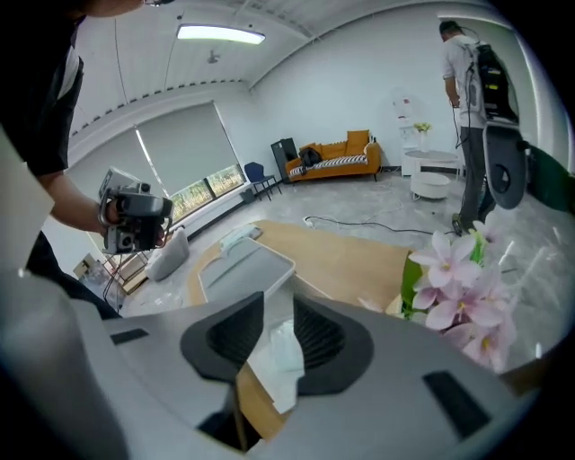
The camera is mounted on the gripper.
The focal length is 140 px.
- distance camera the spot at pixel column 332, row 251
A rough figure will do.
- I'd estimate 39 cm.
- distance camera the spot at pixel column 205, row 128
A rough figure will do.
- I'd estimate 236 cm.
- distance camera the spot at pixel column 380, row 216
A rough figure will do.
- I'd estimate 110 cm.
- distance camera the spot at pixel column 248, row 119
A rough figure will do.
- I'd estimate 283 cm.
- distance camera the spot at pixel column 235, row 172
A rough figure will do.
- I'd estimate 315 cm.
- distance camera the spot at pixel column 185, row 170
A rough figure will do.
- I'd estimate 232 cm.
